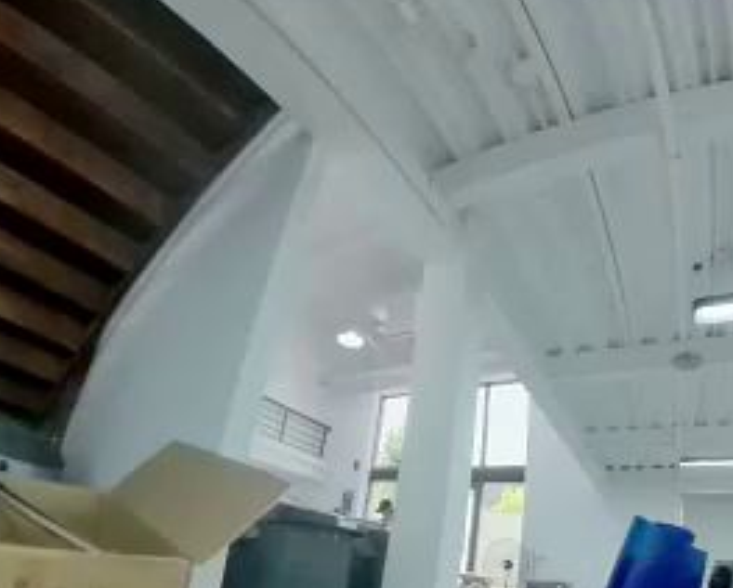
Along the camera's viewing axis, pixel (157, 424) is 4.3 ft out.
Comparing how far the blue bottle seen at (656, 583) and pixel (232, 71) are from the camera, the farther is pixel (232, 71).
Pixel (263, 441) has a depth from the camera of 15.4 ft.
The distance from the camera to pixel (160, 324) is 5.9 ft.
